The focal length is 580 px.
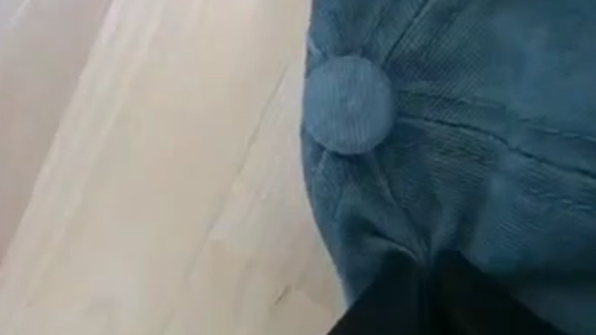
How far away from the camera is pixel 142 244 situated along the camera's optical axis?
0.415 feet

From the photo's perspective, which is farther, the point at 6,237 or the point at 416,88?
the point at 6,237

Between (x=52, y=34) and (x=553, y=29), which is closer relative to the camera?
(x=553, y=29)

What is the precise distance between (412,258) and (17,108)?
0.10 m

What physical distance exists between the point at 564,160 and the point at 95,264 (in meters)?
0.10

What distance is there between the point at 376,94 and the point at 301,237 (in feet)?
0.10

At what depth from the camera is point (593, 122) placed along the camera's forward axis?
0.307ft

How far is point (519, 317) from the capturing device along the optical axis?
74 millimetres

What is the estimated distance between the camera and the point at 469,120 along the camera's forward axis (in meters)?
0.10

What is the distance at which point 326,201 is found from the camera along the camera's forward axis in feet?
0.36

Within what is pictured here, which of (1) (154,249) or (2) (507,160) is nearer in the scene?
(2) (507,160)

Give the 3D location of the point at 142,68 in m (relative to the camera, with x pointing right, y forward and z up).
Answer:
(-0.033, 0.128, 0.021)

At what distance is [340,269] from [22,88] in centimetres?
8.5

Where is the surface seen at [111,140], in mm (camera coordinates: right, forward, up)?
(-40, 130, 6)

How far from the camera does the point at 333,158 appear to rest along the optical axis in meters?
0.11

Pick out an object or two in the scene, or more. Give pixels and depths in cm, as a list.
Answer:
- top button [349, 104]: 10.8 cm
- crown cloth [403, 248]: 10.6 cm

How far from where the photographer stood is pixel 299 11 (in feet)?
0.39

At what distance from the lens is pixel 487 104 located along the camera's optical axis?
4.03 inches
